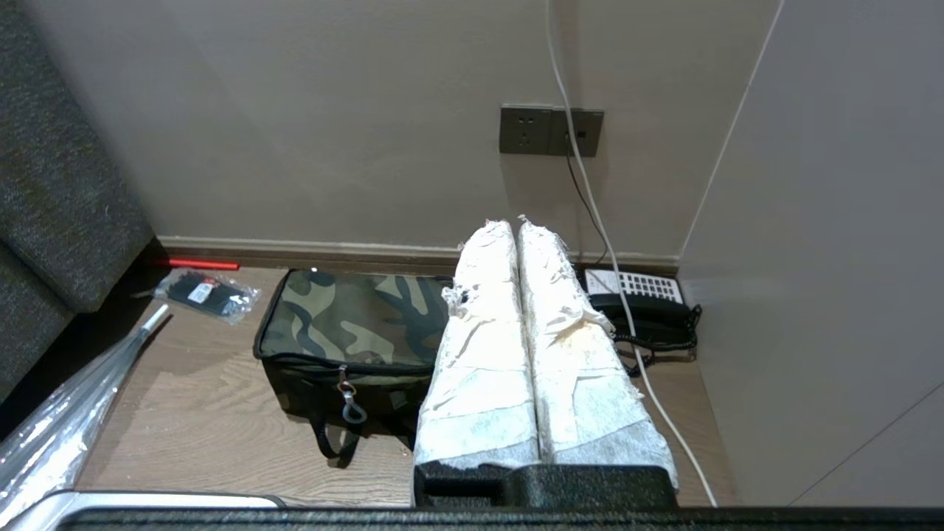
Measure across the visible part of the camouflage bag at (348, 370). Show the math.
Physical span: about 31.7 cm
Edges: (343, 465), (354, 273)
Span in pixels = sqrt((354 - 343)^2 + (465 - 273)^2) = 192 px
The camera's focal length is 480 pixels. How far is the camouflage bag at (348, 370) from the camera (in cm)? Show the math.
Depth = focal length * physical span / span in pixels = 480 * 31.7 / 192 = 79.2 cm
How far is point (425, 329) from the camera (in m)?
0.76
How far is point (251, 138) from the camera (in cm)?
85.8
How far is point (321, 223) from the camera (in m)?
1.00
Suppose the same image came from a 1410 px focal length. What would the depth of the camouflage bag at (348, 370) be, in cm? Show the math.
Depth = focal length * physical span / span in pixels = 1410 * 31.7 / 192 = 232.8 cm
